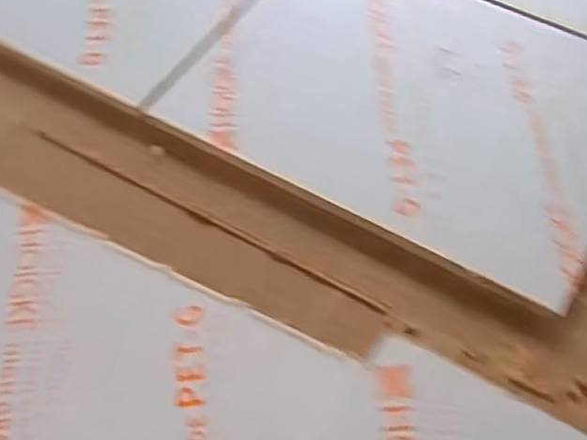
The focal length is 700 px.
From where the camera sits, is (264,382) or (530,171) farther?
(530,171)

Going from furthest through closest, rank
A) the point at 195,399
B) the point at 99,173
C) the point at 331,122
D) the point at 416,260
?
1. the point at 331,122
2. the point at 99,173
3. the point at 416,260
4. the point at 195,399

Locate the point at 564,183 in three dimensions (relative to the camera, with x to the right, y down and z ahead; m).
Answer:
(0.271, -0.037, 0.683)

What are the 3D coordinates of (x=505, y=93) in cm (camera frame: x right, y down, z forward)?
(23.1, -13.7, 75.2)

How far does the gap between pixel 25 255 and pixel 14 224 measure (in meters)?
0.035

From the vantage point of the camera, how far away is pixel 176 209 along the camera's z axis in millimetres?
721

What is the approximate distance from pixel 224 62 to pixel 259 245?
22.9 centimetres

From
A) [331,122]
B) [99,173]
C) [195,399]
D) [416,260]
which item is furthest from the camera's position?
[331,122]

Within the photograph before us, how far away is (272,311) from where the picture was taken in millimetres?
642

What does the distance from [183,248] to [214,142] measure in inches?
4.71

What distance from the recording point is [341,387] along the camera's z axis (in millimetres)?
563

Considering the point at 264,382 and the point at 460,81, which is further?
the point at 460,81

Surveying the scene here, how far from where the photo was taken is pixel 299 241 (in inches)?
27.05

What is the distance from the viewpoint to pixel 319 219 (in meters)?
0.694

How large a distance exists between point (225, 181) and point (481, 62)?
314 millimetres

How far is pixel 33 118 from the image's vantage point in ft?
2.564

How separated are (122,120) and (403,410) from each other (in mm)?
455

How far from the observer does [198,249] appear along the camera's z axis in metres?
0.694

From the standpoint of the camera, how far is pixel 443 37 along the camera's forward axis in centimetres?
79.7

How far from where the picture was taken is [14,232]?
2.227 feet

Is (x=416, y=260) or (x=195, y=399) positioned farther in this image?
(x=416, y=260)

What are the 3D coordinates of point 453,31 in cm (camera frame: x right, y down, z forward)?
(18.5, -21.7, 80.3)

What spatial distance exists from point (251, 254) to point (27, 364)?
8.46 inches
